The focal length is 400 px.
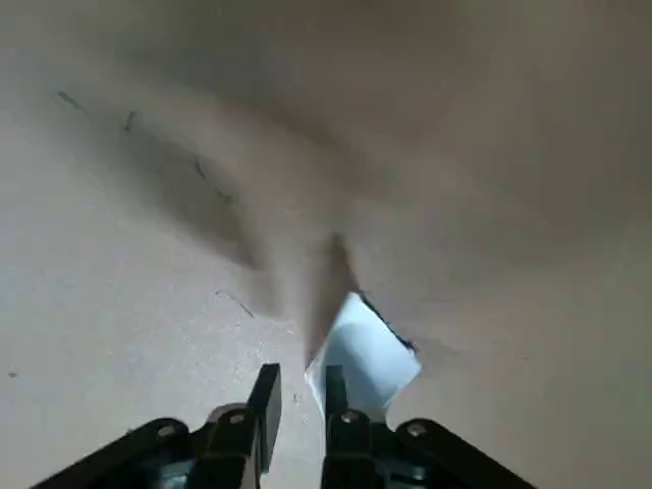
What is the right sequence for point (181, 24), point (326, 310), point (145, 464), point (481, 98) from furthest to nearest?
point (326, 310) > point (481, 98) > point (181, 24) > point (145, 464)

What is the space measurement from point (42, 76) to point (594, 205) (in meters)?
0.23

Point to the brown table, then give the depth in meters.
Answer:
(489, 183), 0.172 meters

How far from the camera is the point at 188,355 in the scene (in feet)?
0.58

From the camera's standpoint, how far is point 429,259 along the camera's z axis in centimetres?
18.1

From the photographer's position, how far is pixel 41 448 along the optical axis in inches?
7.16

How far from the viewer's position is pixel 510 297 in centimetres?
19.8

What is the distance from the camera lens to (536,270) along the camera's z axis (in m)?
0.20

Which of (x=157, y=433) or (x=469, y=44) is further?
(x=469, y=44)

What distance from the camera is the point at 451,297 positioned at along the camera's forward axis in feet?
0.63

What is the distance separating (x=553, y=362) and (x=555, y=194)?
101 millimetres

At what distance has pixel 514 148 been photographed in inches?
6.61

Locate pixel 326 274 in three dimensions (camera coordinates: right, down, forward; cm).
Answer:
(0.0, 1.2, 17.5)

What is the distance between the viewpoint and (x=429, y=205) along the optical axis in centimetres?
17.1

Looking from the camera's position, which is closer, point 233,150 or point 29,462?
point 233,150

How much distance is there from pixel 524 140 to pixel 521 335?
0.341ft

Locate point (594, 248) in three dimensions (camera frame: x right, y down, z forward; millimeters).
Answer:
(134, 1, 196)

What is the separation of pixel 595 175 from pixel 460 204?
2.62 inches
